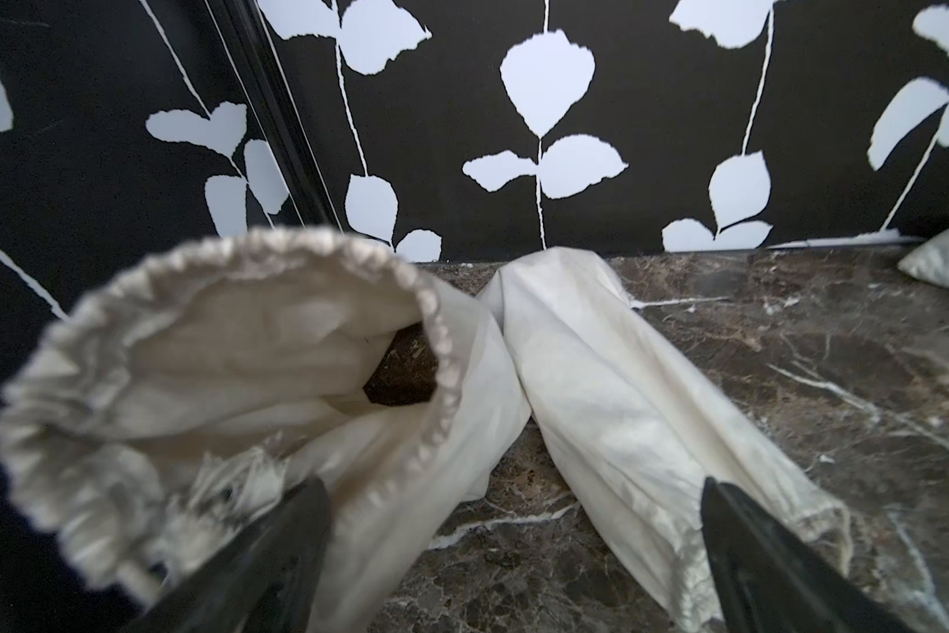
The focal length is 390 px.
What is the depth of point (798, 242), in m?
0.525
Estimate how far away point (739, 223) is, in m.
0.514
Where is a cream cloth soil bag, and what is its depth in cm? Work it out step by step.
Location: (642, 428)
Endpoints: (583, 508), (710, 382)
Apparent size = sqrt((710 - 583)^2 + (508 - 382)^2) = 179 px
True size ≈ 11.6 cm
Distance from the camera = focal length * true size / apparent size = 390 * 11.6 / 179 = 25.3 cm
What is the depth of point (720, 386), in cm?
34.8
